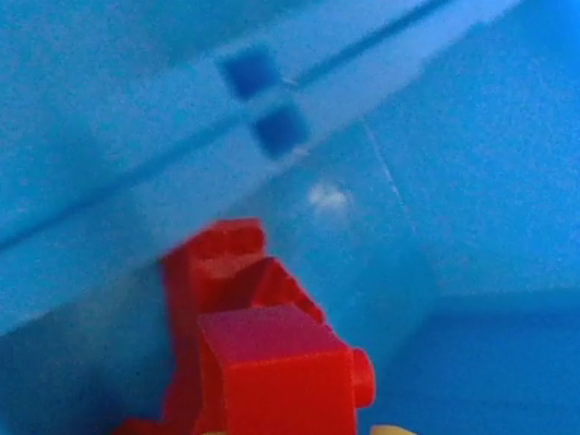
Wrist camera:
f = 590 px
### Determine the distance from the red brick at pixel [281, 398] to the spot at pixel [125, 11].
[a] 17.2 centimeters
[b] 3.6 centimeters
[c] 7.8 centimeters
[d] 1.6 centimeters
[a] 17.2 centimeters

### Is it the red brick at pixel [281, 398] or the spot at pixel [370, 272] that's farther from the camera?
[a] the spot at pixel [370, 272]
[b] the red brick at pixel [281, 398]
[a] the spot at pixel [370, 272]

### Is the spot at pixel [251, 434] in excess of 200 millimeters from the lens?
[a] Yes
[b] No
[b] No

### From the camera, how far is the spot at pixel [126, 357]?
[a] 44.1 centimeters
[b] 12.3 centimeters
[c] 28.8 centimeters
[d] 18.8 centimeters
[d] 18.8 centimeters

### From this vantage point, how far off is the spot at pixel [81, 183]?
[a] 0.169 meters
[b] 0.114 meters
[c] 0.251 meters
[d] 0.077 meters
[d] 0.077 meters

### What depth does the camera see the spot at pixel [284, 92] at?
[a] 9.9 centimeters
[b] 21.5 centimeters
[a] 9.9 centimeters

